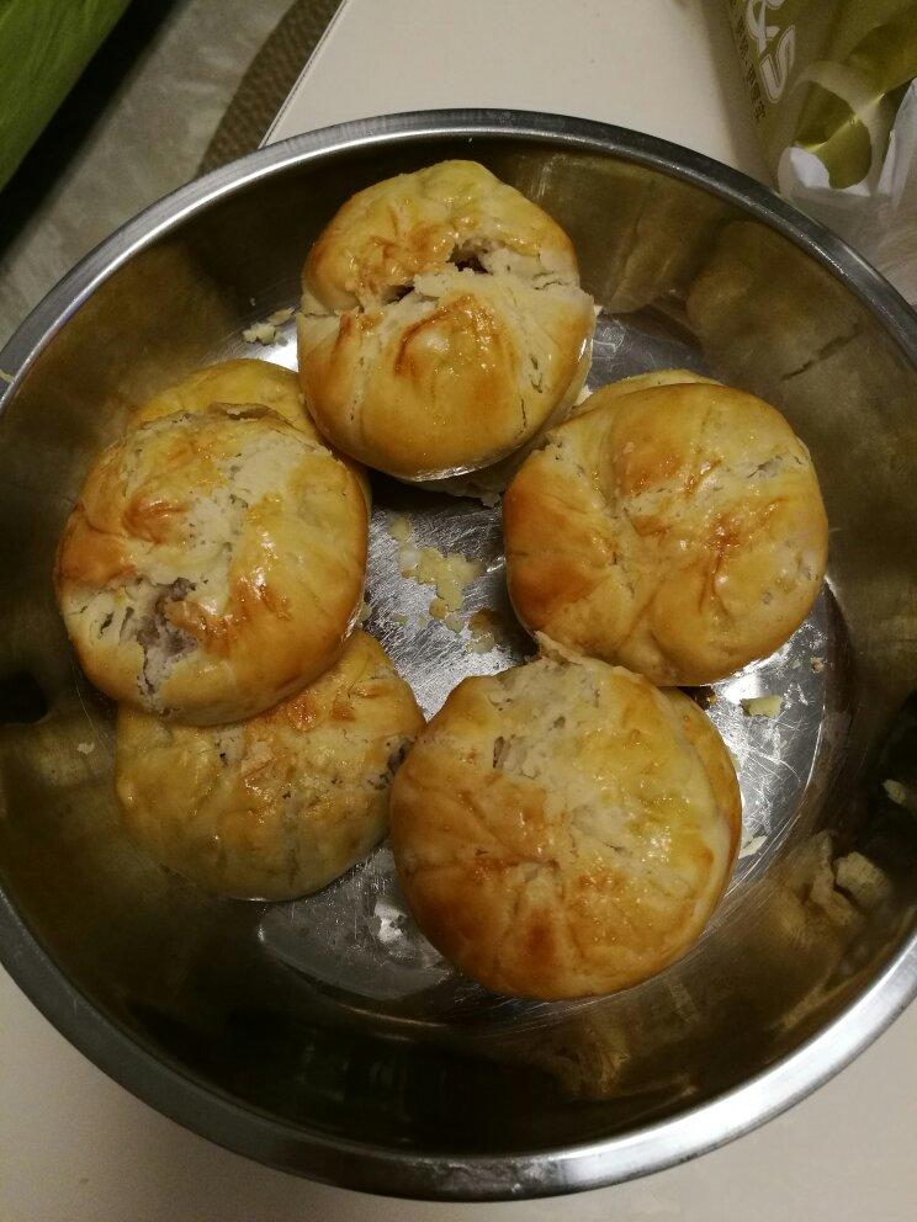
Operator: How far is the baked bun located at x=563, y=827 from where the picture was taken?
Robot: 9.3 inches
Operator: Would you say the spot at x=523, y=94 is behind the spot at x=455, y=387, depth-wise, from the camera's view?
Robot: yes
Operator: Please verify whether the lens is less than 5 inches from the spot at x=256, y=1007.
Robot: no
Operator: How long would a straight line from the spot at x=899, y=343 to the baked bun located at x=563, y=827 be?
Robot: 5.8 inches
